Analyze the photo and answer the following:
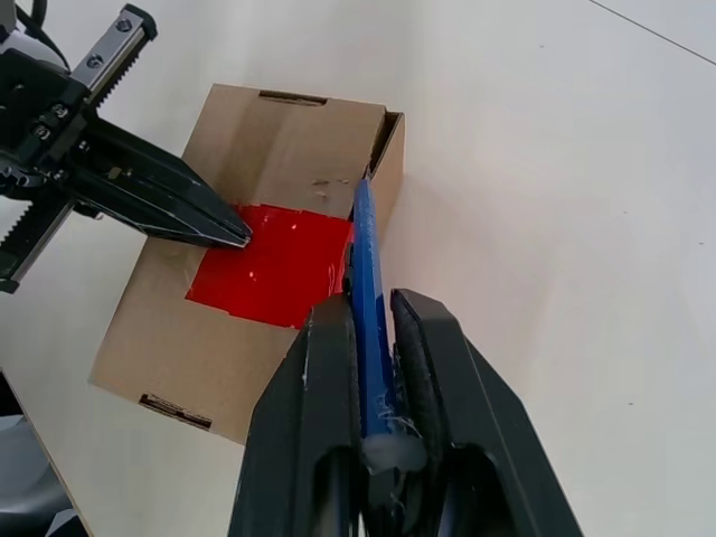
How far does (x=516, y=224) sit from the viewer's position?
228 millimetres

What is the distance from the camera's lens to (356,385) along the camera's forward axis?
0.214ft

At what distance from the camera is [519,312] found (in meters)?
0.217

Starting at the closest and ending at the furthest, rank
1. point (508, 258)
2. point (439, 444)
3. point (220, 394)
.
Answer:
point (439, 444) < point (220, 394) < point (508, 258)

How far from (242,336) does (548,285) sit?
0.151 m

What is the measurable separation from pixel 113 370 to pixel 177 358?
0.084 ft

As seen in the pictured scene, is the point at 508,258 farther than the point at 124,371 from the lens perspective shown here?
Yes

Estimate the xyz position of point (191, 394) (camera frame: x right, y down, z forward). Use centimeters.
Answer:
(-5.2, 4.2, 14.8)

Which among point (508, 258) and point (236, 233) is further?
point (508, 258)

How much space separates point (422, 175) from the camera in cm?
24.5

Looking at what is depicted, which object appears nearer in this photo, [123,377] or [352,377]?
[352,377]

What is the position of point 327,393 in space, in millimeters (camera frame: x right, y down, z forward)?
(-3, 18, 63)

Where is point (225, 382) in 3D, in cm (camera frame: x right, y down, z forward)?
(-4.0, 3.7, 14.7)

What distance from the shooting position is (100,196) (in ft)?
0.502

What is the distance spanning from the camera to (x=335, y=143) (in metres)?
0.168

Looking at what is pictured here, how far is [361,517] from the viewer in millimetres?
61

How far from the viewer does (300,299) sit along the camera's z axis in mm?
150

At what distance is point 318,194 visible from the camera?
16.2 centimetres

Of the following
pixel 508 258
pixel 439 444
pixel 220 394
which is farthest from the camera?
pixel 508 258

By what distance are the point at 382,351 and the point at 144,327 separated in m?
0.119

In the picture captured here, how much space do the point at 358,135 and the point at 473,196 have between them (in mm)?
95

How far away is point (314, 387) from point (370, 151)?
11.8 centimetres

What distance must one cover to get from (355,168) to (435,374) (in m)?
0.110
